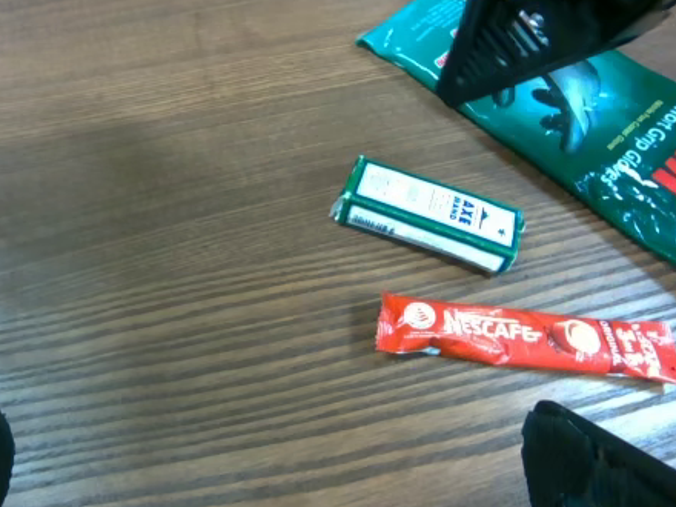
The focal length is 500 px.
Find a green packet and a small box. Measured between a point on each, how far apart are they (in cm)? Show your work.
Green packet: at (642, 145), depth ≈ 30.3 cm
Small box: at (394, 205), depth ≈ 26.3 cm
Offset in the image plane ≈ 16.8 cm
Depth offset = 30.3 - 26.3 = 4.0 cm
Straight-line distance = √(offset in the image plane² + depth offset²) = √(16.8² + 4.0²) = 17.3 cm
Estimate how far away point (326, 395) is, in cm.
23.8
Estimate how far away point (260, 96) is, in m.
0.334
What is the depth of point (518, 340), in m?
0.246
